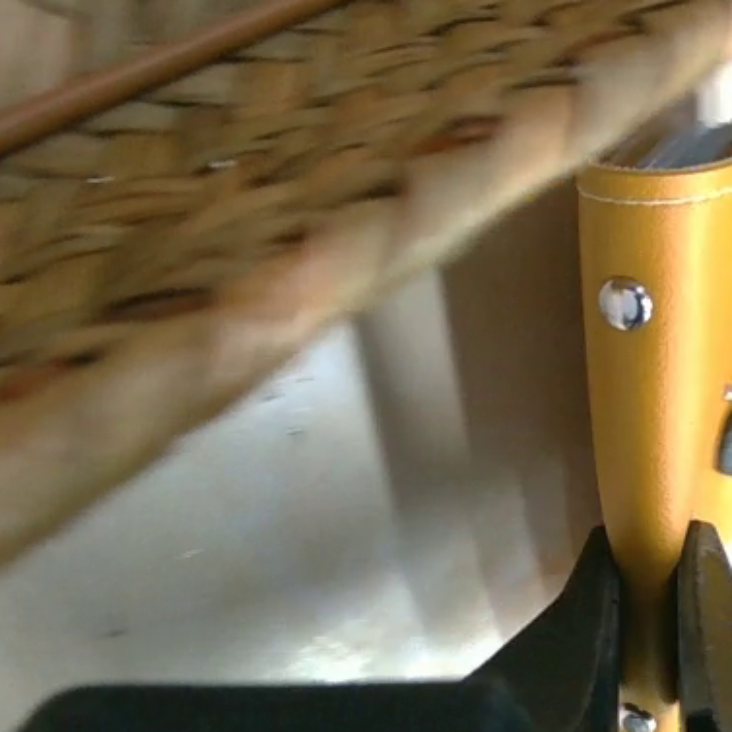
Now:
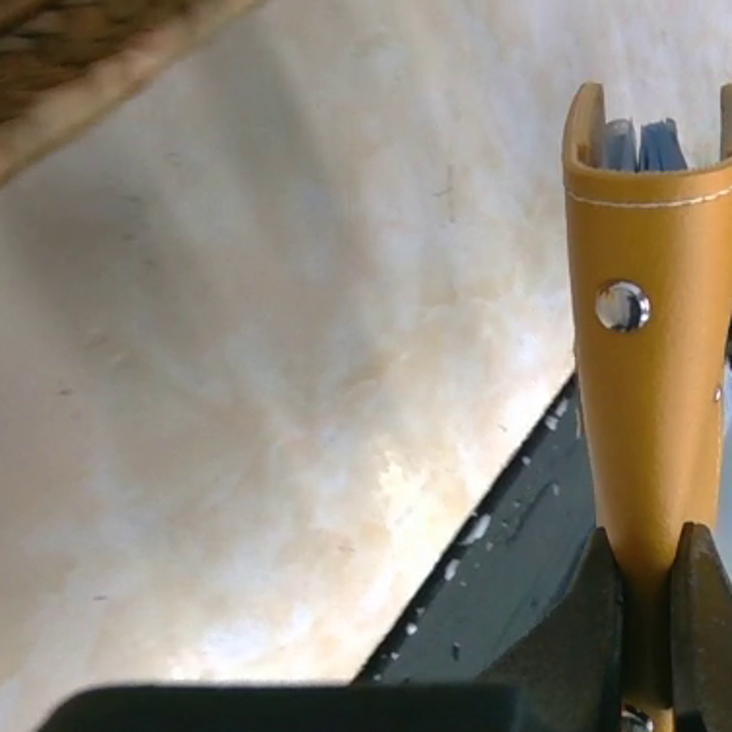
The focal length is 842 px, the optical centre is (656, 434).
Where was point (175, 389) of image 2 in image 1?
[290, 608]
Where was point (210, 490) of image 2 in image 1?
out of view
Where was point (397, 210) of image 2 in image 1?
hidden
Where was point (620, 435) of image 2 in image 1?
moved
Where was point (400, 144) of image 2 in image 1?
hidden
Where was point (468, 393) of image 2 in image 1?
hidden
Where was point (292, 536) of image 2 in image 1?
out of view
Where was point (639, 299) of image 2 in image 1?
moved
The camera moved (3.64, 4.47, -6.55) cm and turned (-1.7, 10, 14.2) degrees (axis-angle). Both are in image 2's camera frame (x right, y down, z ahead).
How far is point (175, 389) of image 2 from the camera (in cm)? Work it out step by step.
Same point in image 1: (290, 608)
Lens distortion: small
With the camera's turn undone = (290, 608) rotated by (1.7, -10, -14.2) degrees = (162, 708)
Parallax in y = 708 − 389 = 319 px
Pixels from centre = 708 − 434 = 274 px
Depth = (focal length × move down − pixels from centre × move ahead) / parallax = (842 × 4.47 − 274 × (-6.55)) / 319 = (3763.74 − (-1794.7)) / 319 = 5558.44 / 319 = 17.4 cm
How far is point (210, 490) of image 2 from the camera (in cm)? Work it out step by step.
Same point in image 1: out of view, so can't triangulate
Depth by eye ≈ 18.2 cm
